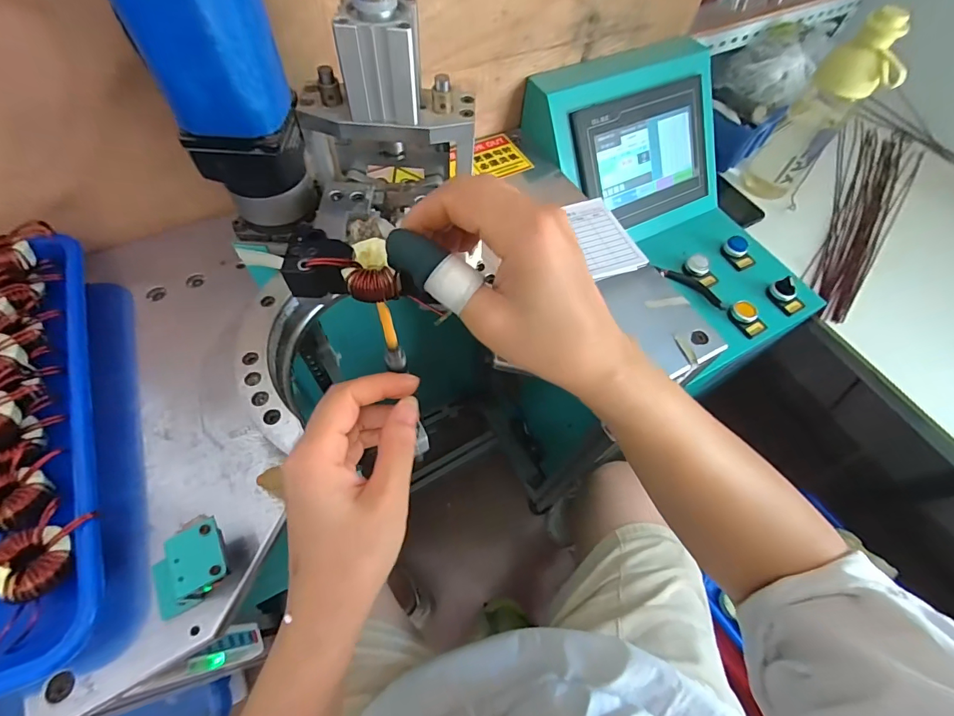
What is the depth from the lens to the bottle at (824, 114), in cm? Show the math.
Opposite edges: (741, 189), (910, 21)
Actual size across the line of sight ≈ 32.2 cm
Size in pixels = sqrt((910 - 741)^2 + (189 - 21)^2) = 238 px
Focal length ≈ 420 px
Depth = focal length * actual size / size in pixels = 420 * 32.2 / 238 = 56.8 cm
